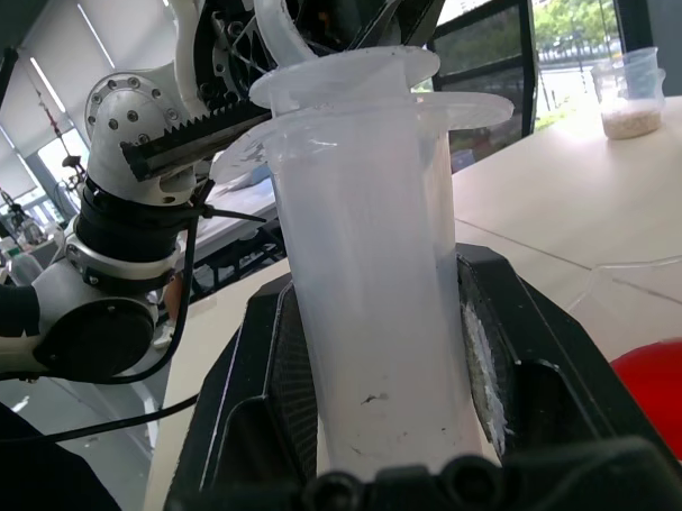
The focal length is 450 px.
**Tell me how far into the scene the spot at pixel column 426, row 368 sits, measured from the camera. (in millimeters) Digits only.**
81

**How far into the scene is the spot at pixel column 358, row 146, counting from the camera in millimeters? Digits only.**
73

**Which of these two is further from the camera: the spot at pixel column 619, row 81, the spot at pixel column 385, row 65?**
spot at pixel column 619, row 81

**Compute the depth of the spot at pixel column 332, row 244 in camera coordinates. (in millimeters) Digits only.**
78

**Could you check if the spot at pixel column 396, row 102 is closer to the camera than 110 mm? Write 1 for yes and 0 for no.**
1

